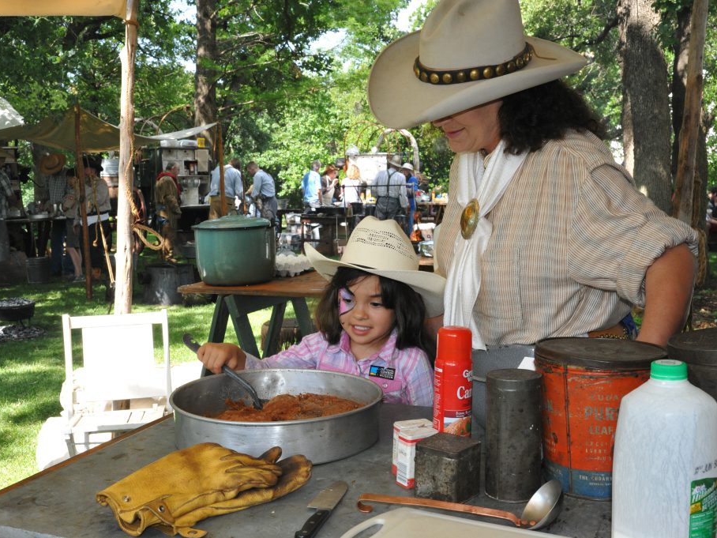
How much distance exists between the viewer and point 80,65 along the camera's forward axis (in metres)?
16.1

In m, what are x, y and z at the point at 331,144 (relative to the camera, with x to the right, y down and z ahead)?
(-1.09, -5.00, 29.41)

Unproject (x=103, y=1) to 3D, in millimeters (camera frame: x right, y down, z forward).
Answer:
(-1366, -1436, 3928)

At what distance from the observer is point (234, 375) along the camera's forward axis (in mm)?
1904

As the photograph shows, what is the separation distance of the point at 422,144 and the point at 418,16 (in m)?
14.7

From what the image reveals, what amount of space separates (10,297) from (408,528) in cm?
1035

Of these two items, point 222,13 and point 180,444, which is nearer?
point 180,444

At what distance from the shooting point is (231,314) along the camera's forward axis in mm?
4524

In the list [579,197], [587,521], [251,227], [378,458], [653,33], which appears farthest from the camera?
[653,33]

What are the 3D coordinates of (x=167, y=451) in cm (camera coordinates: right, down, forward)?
(-43, 41, 164)

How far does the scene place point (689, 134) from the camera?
205 inches

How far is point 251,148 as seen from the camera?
34141 millimetres

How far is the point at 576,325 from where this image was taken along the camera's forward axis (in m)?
2.04

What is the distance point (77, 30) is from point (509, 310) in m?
16.0

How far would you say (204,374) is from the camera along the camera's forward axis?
3503 millimetres

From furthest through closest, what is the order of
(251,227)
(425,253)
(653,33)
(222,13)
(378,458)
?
1. (222,13)
2. (653,33)
3. (425,253)
4. (251,227)
5. (378,458)

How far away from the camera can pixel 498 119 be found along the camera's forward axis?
213 centimetres

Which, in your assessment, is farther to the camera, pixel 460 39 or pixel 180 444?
pixel 460 39

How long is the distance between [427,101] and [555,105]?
1.19ft

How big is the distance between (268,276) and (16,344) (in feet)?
13.5

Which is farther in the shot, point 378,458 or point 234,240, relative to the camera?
point 234,240

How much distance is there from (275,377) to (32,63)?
496 inches

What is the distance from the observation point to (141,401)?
4.39m
